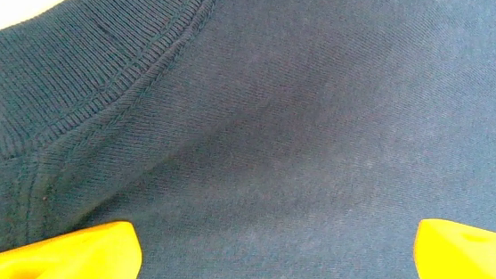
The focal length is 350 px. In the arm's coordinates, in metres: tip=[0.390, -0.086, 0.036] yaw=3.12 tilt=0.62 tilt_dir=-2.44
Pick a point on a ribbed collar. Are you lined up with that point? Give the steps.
Ribbed collar: pixel (90, 62)
Where the gripper would land, going straight down: (240, 213)
Gap right in the image ~ -0.042 m
Gap up in the image ~ 0.047 m
Image right, in the arm's axes = (cos(yaw), sin(yaw)) = (cos(3.12), sin(3.12)) = (-1.000, 0.022)
Image up, in the arm's axes = (-sin(yaw), cos(yaw)) = (-0.022, -1.000)
Move = gap right * image right + gap up * image up = -0.042 * (-1.000, 0.022) + 0.047 * (-0.022, -1.000) = (0.041, -0.048) m
New position = tip + move = (0.390, -0.086) + (0.041, -0.048) = (0.431, -0.134) m
Distance to move = sqrt(0.041**2 + (-0.048)**2) = 0.063 m
Lined up (within 0.02 m)? 0.063 >= 0.02, so no
